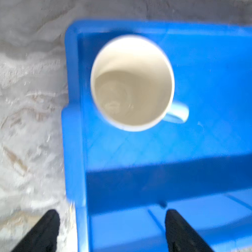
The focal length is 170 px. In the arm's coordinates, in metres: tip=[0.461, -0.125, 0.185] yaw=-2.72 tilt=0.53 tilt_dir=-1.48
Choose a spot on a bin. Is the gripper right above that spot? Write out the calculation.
Bin: pixel (241, 113)
Spot straight below the gripper: (91, 163)
Offset right in the image ≈ 0.275 m
Offset up in the image ≈ 0.076 m
Image right, in the arm's axes = (cos(yaw), sin(yaw)) = (cos(-2.72), sin(-2.72)) = (-0.912, -0.409)
Image up, in the arm's axes = (-sin(yaw), cos(yaw)) = (0.409, -0.912)
Move = offset right * image right + offset up * image up = 0.275 * (-0.912, -0.409) + 0.076 * (0.409, -0.912) = (-0.220, -0.182) m
Target = tip + move = (0.461, -0.125) + (-0.220, -0.182) = (0.241, -0.307) m
Distance to move = sqrt((-0.220)^2 + (-0.182)^2) = 0.286 m
Lined up (within 0.02 m)? 0.286 >= 0.02, so no
